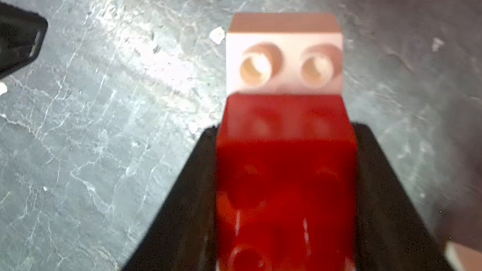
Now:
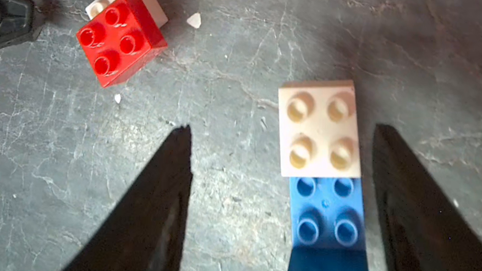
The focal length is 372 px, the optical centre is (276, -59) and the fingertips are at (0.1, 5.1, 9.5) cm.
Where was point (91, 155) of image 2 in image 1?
[148, 179]
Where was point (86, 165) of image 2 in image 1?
[139, 187]
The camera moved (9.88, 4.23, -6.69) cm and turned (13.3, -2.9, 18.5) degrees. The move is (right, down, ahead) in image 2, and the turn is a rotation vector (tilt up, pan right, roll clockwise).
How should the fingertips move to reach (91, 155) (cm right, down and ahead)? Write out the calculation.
Match in image 1: (148, 179)
Lens distortion: small
Without the rotation = (148, 179) rotated by (-13.3, 2.9, -18.5) degrees = (257, 354)
Parallax in y = 354 - 155 = 199 px
Pixels from centre = 354 - (-59) = 413 px
Depth = (focal length × move down - pixels from centre × move ahead) / parallax = (372 × 4.23 - 413 × (-6.69)) / 199 = (1573.56 - (-2762.97)) / 199 = 4336.53 / 199 = 21.8 cm
Right of the camera ≈ -10.9 cm
Down from the camera ≈ 11.8 cm
From the fingertips = (right, down, depth) - fingertips = (-10.9, 11.8, 21.8) - (0.1, 5.1, 9.5) = (-11.0, 6.7, 12.3) cm
Would closing now pinch that exact spot? no
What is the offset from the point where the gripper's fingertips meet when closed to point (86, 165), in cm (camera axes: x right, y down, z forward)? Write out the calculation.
Match in image 1: (139, 187)
Lens distortion: small
Without the rotation = (139, 187) rotated by (-13.3, 2.9, -18.5) degrees = (249, 369)
Parallax in y = 369 - 165 = 204 px
Pixels from centre = 369 - (-59) = 428 px
Depth = (focal length × move down - pixels from centre × move ahead) / parallax = (372 × 4.23 - 428 × (-6.69)) / 204 = (1573.56 - (-2863.32)) / 204 = 4436.88 / 204 = 21.7 cm
Right of the camera ≈ -11.1 cm
Down from the camera ≈ 12.3 cm
From the fingertips = (right, down, depth) - fingertips = (-11.1, 12.3, 21.7) - (0.1, 5.1, 9.5) = (-11.2, 7.2, 12.2) cm
Would closing now pinch that exact spot? no
